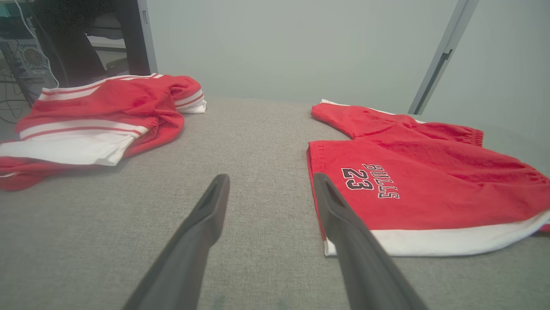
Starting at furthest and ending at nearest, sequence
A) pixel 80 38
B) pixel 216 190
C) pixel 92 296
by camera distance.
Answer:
1. pixel 80 38
2. pixel 92 296
3. pixel 216 190

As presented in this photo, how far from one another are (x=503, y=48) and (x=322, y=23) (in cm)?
65.6

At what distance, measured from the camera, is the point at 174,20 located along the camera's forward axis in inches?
25.32

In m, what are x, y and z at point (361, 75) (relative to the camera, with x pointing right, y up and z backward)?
(0.313, 0.257, -0.746)

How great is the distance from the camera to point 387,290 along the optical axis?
0.173ft

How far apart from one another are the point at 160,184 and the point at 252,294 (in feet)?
0.48

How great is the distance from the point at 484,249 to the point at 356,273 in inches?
9.73

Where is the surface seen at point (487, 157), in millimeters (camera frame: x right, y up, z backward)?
(288, -12, -273)

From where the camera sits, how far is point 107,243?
0.584ft

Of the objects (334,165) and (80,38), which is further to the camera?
(80,38)

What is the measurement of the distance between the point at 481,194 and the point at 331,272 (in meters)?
0.21

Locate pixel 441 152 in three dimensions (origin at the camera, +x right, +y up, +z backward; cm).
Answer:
(24.0, -0.5, -29.5)

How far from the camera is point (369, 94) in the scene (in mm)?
783

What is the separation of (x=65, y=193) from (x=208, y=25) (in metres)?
0.61

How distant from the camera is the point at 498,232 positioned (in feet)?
0.70

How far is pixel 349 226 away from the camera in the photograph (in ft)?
0.23

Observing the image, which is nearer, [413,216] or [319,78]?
[413,216]

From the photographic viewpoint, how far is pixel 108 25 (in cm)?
107.5

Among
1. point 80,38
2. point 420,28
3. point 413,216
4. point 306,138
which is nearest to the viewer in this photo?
point 413,216

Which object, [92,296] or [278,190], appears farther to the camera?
[278,190]

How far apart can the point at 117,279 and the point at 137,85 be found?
0.777ft

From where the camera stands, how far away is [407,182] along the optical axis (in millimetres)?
263

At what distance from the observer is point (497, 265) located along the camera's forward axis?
19.6 cm
